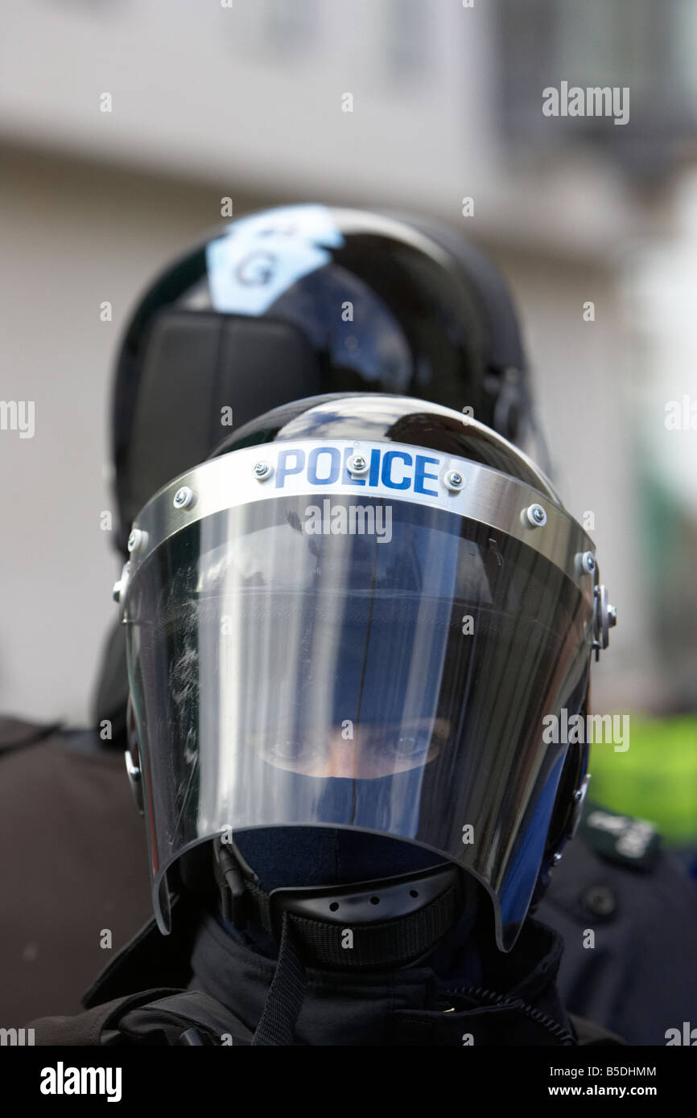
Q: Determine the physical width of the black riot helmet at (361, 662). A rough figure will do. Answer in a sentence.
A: From the image, the width of the black riot helmet at (361, 662) is estimated at 253 millimeters.
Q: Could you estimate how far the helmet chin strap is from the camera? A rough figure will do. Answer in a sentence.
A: From where the picture was taken, the helmet chin strap is about 923 millimeters away.
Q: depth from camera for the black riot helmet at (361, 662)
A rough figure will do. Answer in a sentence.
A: The range from the camera to the black riot helmet at (361, 662) is 937 millimeters.
